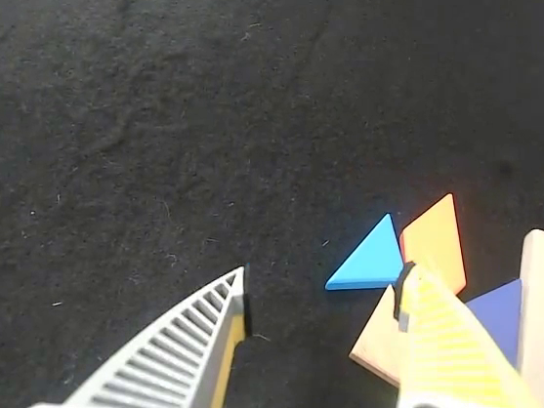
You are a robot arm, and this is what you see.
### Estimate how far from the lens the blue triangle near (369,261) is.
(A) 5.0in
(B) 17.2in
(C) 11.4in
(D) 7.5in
D

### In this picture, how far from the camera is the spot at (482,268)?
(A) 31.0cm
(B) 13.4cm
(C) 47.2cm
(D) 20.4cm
D

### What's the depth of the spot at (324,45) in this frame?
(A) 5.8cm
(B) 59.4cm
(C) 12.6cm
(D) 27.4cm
D

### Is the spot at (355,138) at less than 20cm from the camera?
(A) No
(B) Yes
A

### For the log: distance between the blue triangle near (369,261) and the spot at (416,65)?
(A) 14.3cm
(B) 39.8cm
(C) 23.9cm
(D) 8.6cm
A

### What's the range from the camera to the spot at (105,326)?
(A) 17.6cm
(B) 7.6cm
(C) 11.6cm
A

